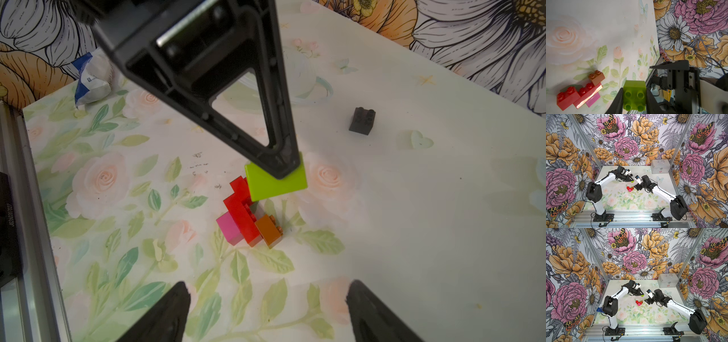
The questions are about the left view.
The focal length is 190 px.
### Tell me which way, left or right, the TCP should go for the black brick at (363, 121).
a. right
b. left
a. right

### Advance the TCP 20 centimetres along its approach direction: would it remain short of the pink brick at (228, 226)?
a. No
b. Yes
a. No

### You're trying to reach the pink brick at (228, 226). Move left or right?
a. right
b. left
b. left

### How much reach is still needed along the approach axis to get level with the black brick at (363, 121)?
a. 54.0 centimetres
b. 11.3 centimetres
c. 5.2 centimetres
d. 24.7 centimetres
d. 24.7 centimetres

